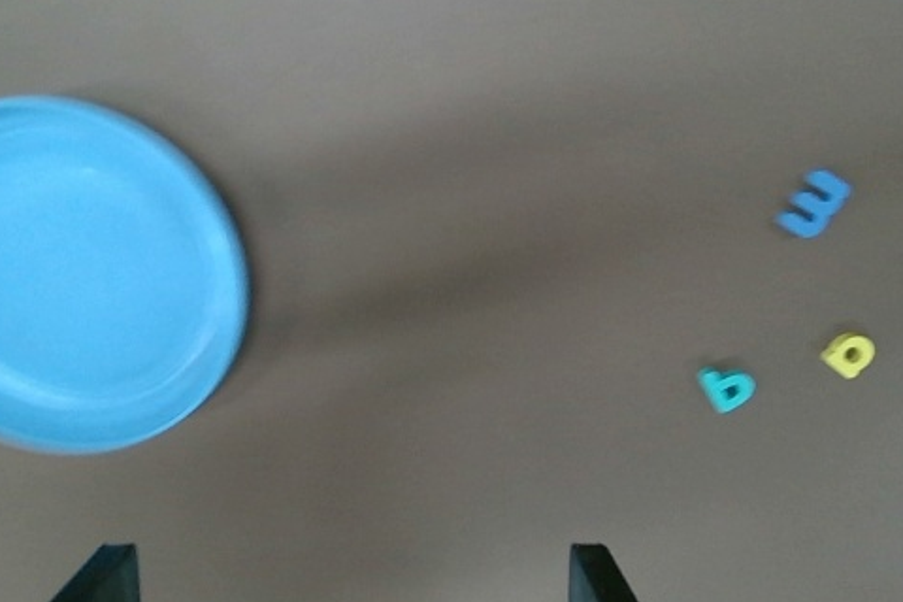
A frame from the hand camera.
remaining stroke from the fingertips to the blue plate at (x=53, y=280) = 243 millimetres
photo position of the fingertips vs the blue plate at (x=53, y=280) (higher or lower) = lower
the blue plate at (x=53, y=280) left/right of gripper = left
